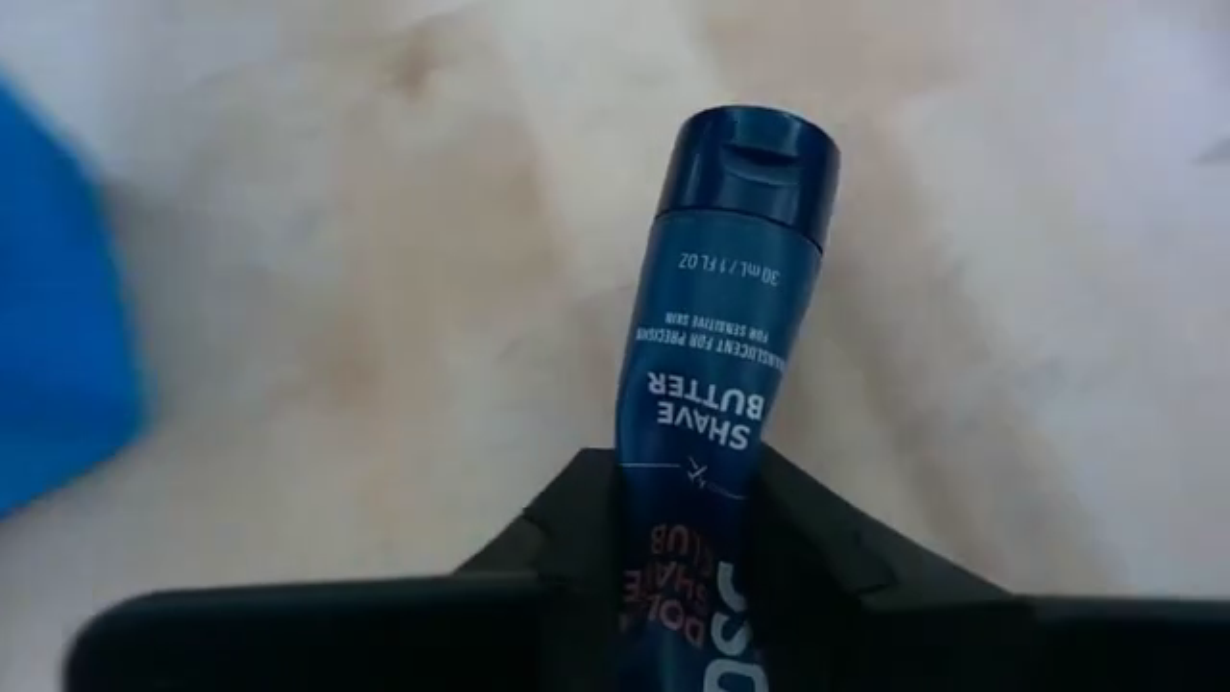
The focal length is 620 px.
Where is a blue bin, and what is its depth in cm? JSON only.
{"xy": [70, 383], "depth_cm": 10.8}
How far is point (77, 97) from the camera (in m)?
0.15
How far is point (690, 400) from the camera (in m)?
0.08
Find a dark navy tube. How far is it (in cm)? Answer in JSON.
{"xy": [737, 239], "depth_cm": 8.5}
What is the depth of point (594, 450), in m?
0.10
